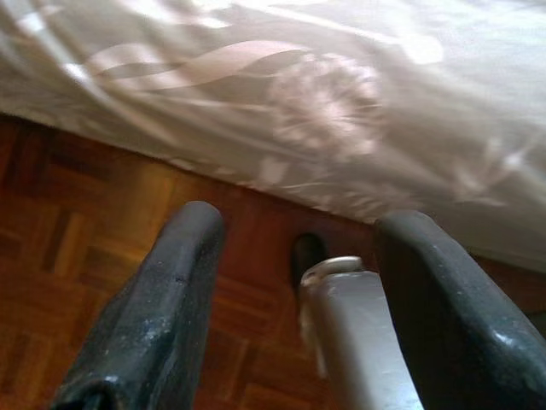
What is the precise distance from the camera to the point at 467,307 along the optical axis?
0.199ft

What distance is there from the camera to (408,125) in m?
0.247

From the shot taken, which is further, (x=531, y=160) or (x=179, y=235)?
(x=531, y=160)

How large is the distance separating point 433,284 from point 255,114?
0.711ft

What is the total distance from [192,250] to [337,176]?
0.236 metres

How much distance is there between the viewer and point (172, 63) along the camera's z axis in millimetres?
255

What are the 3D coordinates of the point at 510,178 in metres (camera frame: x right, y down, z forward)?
(0.176, -0.019, 0.251)

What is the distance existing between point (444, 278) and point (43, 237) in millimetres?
799

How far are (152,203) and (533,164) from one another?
613 mm

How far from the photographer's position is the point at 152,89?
267mm

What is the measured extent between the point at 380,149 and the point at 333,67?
0.069 metres

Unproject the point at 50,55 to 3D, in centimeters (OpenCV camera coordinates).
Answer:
(-16.9, -11.4, 26.3)

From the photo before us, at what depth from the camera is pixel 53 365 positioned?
680 millimetres

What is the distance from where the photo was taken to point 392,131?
25.1 cm

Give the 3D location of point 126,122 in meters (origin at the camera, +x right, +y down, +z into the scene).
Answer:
(-0.123, -0.069, 0.291)

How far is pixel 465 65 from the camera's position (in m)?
0.233

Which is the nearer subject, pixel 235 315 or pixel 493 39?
pixel 493 39

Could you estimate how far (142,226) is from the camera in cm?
68.3

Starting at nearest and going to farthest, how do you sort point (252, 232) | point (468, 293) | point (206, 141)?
point (468, 293) → point (206, 141) → point (252, 232)

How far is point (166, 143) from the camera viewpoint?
0.307 meters

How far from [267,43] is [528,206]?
0.233 m

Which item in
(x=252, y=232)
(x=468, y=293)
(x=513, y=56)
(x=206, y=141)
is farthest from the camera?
(x=252, y=232)

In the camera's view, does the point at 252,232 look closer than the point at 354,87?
No
